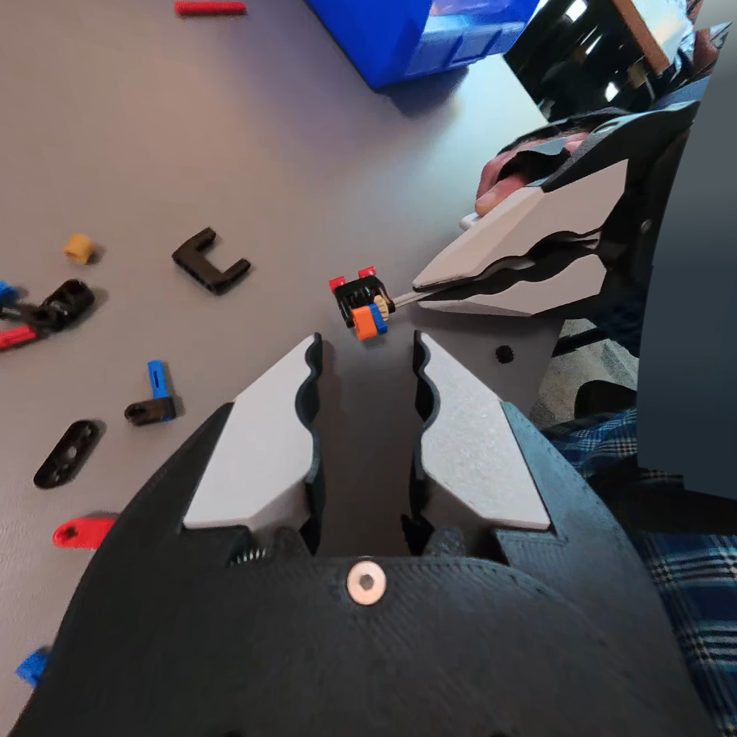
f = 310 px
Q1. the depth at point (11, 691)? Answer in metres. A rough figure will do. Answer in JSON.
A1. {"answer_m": 0.09}

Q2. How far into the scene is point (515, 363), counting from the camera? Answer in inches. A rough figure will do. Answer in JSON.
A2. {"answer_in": 9}

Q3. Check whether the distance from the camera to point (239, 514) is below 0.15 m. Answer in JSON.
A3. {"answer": true}

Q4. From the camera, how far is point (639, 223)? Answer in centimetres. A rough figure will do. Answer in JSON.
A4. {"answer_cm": 15}

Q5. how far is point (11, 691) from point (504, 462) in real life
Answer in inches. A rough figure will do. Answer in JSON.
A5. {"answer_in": 6}

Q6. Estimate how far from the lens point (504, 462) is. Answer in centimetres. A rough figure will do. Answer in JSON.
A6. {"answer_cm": 7}

